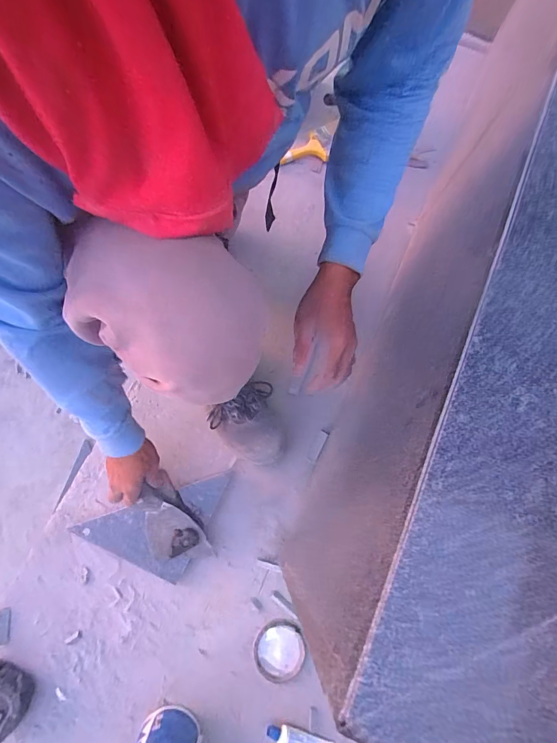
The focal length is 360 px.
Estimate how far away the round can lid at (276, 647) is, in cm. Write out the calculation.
Edges: (279, 619), (279, 683)
Real size ≈ 11.0 cm
Apparent size = 683 - 619 = 64 px
Distance from the camera = focal length × real size / apparent size = 360 × 11.0 / 64 = 61.9 cm
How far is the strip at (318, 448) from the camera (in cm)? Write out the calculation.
Edges: (325, 430), (311, 463)
Real size ≈ 6.8 cm
Apparent size = √((325 - 311)² + (463 - 430)²) = 36 px
Distance from the camera = focal length × real size / apparent size = 360 × 6.8 / 36 = 68.0 cm
